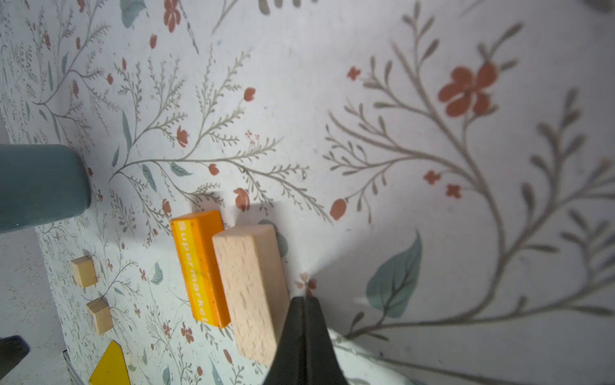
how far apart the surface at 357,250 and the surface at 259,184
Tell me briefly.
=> Approximately 52 millimetres.
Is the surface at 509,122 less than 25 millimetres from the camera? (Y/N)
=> N
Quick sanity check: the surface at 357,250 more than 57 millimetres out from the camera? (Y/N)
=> Y
